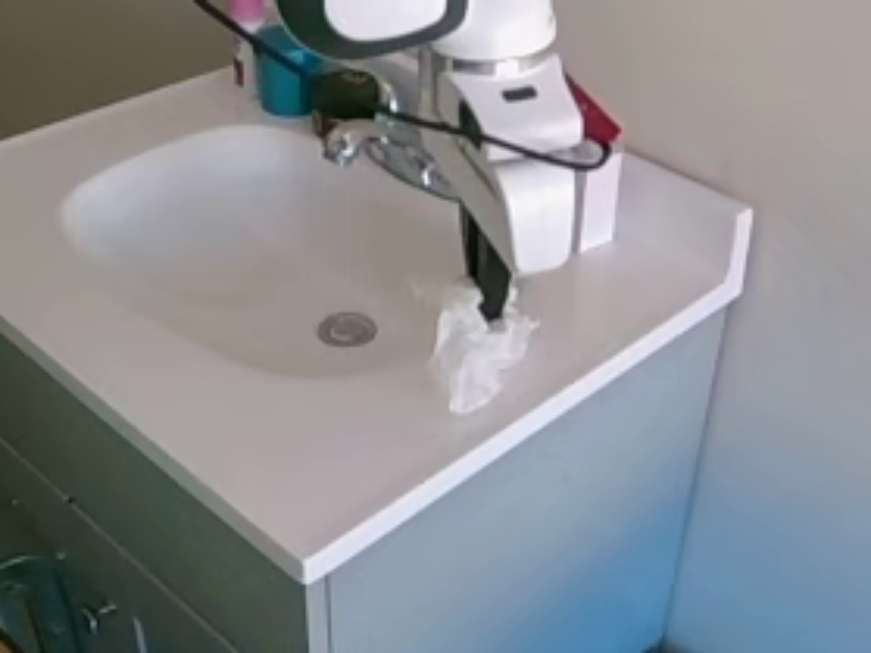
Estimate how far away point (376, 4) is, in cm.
68.3
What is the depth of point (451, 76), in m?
0.75
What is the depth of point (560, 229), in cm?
75.7
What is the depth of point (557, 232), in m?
0.76
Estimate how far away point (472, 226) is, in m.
0.86
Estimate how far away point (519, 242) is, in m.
0.75
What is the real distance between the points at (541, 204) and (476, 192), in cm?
7.7
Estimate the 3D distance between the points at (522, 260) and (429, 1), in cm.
16.7
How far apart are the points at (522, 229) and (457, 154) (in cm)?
11.0
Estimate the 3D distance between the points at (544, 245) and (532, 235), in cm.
1.1
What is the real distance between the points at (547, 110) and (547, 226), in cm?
7.0
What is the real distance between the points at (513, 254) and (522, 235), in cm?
1.4
